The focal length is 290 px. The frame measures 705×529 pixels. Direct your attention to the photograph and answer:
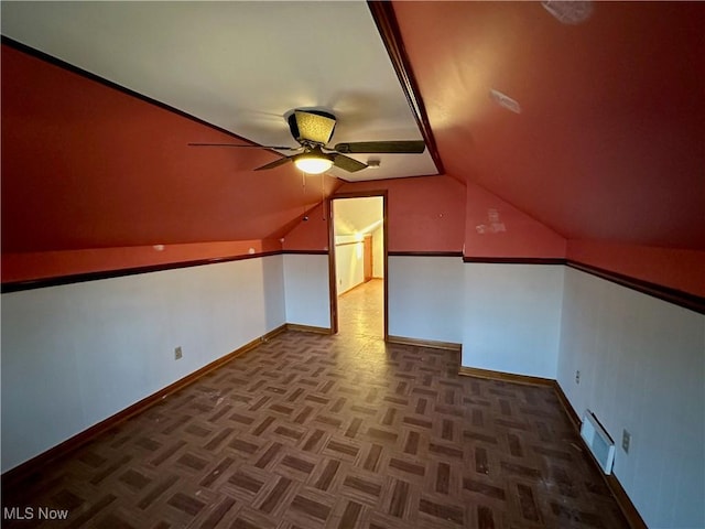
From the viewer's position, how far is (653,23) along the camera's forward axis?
0.49m

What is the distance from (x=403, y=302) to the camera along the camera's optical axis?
12.1 ft

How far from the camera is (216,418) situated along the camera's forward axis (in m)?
2.28

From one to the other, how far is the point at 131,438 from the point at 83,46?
2349 mm

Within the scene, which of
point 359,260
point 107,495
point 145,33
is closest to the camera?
point 145,33

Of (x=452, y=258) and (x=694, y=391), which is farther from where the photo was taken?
(x=452, y=258)

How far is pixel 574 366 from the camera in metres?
2.25

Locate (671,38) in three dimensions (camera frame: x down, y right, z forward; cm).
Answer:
(-38, 54, 49)

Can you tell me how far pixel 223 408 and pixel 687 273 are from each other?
9.69 feet

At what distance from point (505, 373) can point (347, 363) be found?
158 centimetres

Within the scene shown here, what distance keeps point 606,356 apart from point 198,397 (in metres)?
3.08

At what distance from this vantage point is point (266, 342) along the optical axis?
384 centimetres

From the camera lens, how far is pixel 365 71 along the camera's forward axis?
1.28m

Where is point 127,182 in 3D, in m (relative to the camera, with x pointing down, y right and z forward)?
(-0.49, -1.35, 1.74)

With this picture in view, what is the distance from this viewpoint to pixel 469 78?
107 centimetres

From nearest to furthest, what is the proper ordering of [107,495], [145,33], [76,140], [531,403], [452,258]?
[145,33], [76,140], [107,495], [531,403], [452,258]

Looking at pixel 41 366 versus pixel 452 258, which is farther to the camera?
pixel 452 258

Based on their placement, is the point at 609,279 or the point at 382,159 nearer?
the point at 609,279

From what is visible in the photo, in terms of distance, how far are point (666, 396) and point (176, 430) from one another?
2.87 meters

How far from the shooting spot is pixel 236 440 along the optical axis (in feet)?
6.70

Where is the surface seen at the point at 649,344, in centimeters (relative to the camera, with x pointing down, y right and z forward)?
(38, 141, 139)

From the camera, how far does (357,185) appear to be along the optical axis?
3.73 meters

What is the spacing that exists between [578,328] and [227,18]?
278 cm
